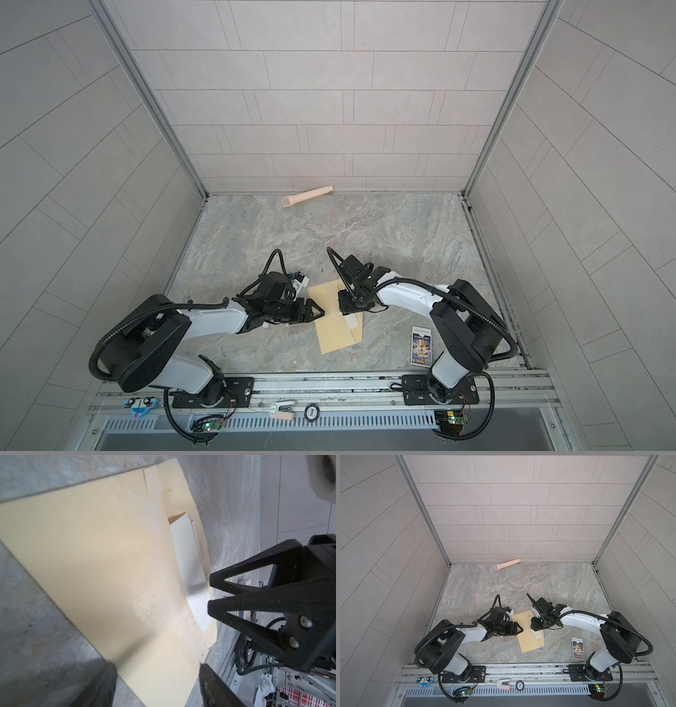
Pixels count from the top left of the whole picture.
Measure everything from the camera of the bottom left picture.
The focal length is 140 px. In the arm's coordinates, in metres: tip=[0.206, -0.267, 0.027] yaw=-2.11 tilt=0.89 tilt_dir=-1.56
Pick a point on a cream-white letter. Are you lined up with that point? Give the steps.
Cream-white letter: pixel (191, 564)
Where the gripper would land, going straight down: (134, 657)
Gap right in the image ≈ 0.076 m
Gap up in the image ≈ 0.073 m
Image right, in the arm's axes = (cos(yaw), sin(yaw)) = (cos(-2.11), sin(-2.11)) = (-0.513, -0.858)
Image up, in the arm's axes = (-sin(yaw), cos(yaw)) = (0.858, -0.513)
Move = gap right × image right + gap up × image up = 0.076 × (-0.513, -0.858) + 0.073 × (0.858, -0.513) = (0.024, -0.103) m
Goal = tip + move = (0.206, -0.267) + (0.024, -0.103) = (0.230, -0.370) m
Length of the move = √(0.024² + (-0.103)²) = 0.106 m
Lined up (within 0.02 m)? 0.106 ≥ 0.02, so no
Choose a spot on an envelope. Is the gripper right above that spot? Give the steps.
Envelope: pixel (105, 564)
Where the gripper would land, going straight down: (134, 657)
Gap right in the image ≈ -0.023 m
Gap up in the image ≈ 0.066 m
Image right, in the arm's axes = (cos(yaw), sin(yaw)) = (cos(-2.11), sin(-2.11)) = (-0.513, -0.858)
Image up, in the arm's axes = (-sin(yaw), cos(yaw)) = (0.858, -0.513)
Move = gap right × image right + gap up × image up = -0.023 × (-0.513, -0.858) + 0.066 × (0.858, -0.513) = (0.068, -0.014) m
Goal = tip + move = (0.206, -0.267) + (0.068, -0.014) = (0.274, -0.281) m
Length of the move = √(0.068² + (-0.014)²) = 0.069 m
Lined up (within 0.02 m)? 0.069 ≥ 0.02, so no
